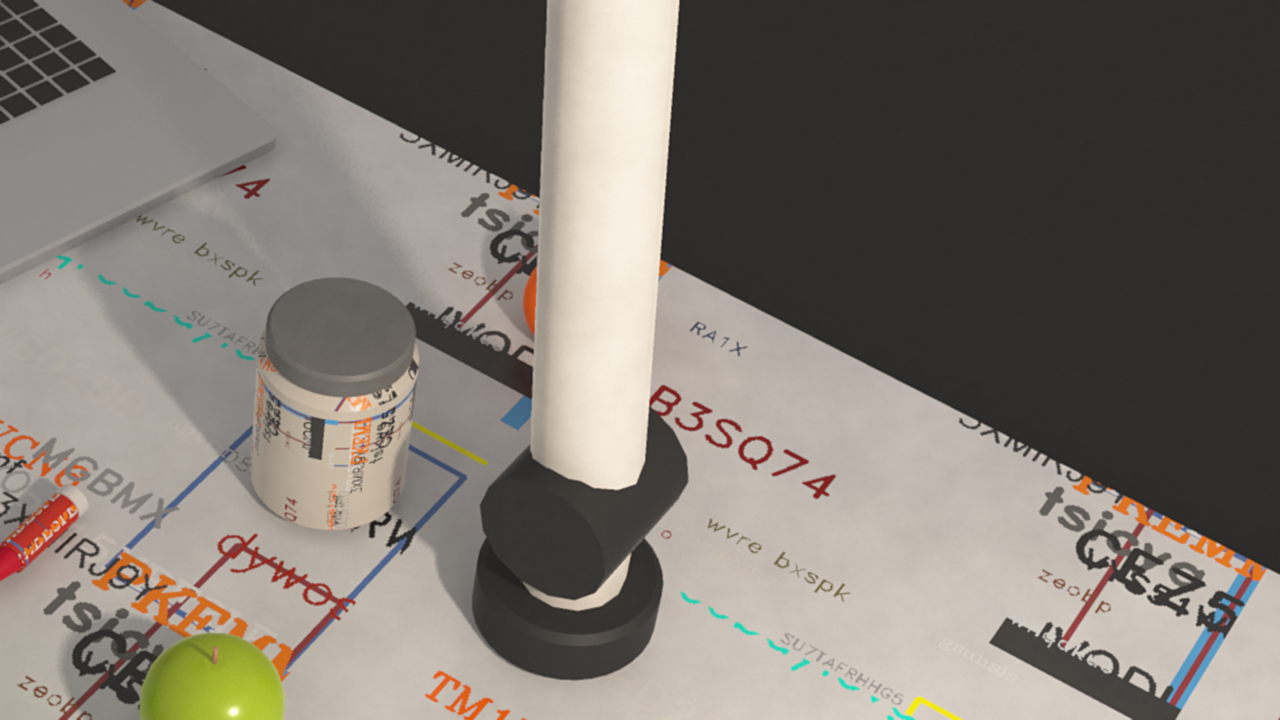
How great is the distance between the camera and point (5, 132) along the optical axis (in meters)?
1.681

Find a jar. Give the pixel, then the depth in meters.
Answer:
(333,403), 1.446 meters

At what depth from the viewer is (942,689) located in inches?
58.93

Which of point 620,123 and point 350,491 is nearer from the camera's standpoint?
point 620,123

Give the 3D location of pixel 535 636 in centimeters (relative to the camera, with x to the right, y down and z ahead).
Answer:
(-5.2, 13.7, 144.3)

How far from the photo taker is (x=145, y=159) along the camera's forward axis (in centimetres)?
168.1

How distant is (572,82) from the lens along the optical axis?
1.241 m

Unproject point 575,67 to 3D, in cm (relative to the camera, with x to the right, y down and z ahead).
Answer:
(-2.7, -12.4, 123.5)

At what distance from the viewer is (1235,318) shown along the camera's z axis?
2.654 meters

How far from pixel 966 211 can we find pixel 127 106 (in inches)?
45.91

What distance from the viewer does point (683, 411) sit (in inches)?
63.53

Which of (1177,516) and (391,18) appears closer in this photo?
(1177,516)

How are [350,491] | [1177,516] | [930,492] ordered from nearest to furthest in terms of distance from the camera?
[350,491]
[930,492]
[1177,516]

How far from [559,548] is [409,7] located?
4.856ft

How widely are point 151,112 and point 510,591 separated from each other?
427 mm

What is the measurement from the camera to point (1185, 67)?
2.913 metres

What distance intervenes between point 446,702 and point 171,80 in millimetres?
479

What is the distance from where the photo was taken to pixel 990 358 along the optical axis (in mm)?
2571
